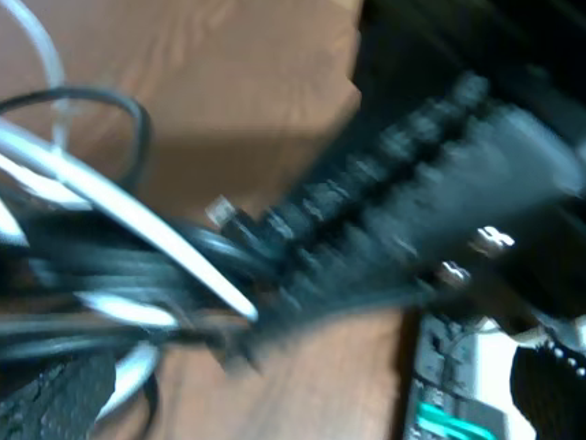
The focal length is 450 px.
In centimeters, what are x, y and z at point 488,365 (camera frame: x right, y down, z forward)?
(21.7, 16.2, 48.3)

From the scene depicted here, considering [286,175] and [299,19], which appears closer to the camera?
[286,175]

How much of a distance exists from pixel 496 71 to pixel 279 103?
0.54 m

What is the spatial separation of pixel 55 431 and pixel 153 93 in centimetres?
51.5

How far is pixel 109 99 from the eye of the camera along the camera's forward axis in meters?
0.52

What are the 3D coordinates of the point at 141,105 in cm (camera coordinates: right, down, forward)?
(-17.8, -13.4, 52.8)

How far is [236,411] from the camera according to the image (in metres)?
0.38

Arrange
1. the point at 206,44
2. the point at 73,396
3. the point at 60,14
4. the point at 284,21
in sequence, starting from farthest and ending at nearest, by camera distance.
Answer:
the point at 284,21, the point at 206,44, the point at 60,14, the point at 73,396

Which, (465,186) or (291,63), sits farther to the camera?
(291,63)

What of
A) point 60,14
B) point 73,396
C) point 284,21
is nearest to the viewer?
point 73,396

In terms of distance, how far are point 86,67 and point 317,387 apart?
1.457 feet

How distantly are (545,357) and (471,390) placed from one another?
40.0 centimetres

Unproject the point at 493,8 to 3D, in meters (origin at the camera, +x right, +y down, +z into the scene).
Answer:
(0.050, -0.052, 0.105)

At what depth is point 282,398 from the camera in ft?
1.30

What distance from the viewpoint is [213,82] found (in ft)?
1.95

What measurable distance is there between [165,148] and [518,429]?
1.601 feet

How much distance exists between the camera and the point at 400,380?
1.465ft

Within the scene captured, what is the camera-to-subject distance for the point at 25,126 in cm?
45.7

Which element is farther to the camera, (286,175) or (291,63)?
(291,63)

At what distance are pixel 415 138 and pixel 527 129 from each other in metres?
0.02

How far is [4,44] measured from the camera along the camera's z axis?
1.663ft

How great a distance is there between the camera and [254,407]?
1.260 ft

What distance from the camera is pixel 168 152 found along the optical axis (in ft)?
1.65
